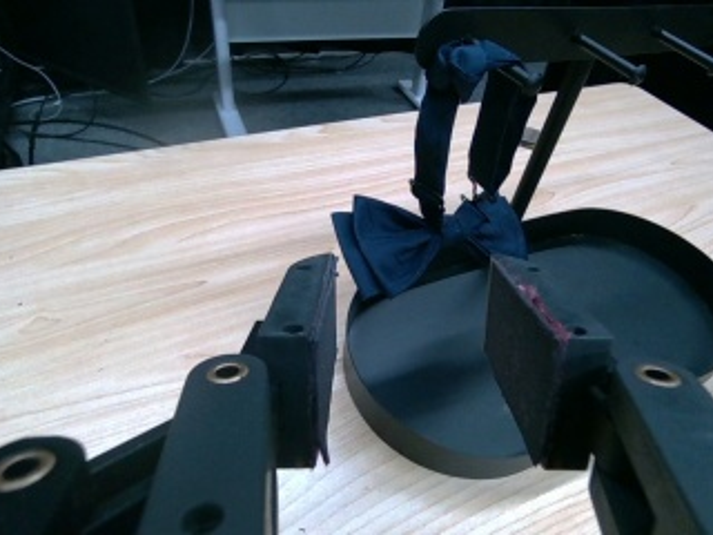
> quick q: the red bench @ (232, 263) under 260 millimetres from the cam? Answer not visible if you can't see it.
not visible
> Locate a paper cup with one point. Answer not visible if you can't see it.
not visible
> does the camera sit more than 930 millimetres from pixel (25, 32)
yes
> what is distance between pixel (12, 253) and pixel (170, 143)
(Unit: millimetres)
1281 millimetres
